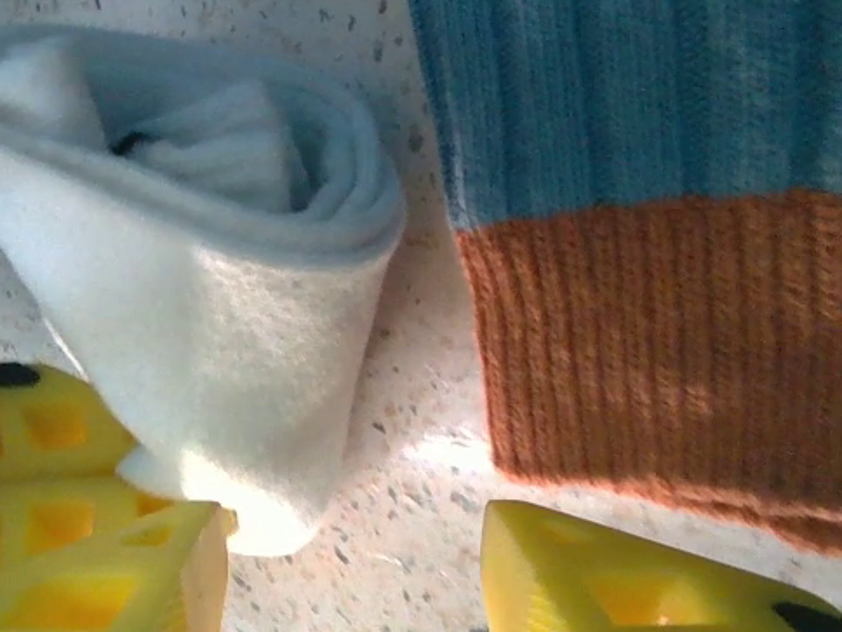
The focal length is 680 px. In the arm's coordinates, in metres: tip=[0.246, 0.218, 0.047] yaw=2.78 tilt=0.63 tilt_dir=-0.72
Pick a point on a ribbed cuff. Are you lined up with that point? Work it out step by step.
Ribbed cuff: at (686, 350)
Spot straight below the gripper: (473, 430)
Offset right in the image ≈ 0.035 m
Offset up in the image ≈ 0.027 m
Image right, in the arm's axes = (cos(yaw), sin(yaw)) = (cos(2.78), sin(2.78)) = (-0.935, 0.354)
Image up, in the arm's axes = (-sin(yaw), cos(yaw)) = (-0.354, -0.935)
Move = offset right × image right + offset up × image up = 0.035 × (-0.935, 0.354) + 0.027 × (-0.354, -0.935) = (-0.042, -0.013) m
Goal = tip + move = (0.246, 0.218) + (-0.042, -0.013) = (0.204, 0.205) m
Length of the move = √((-0.042)² + (-0.013)²) = 0.044 m
Lined up (within 0.02 m)? 0.044 ≥ 0.02, so no
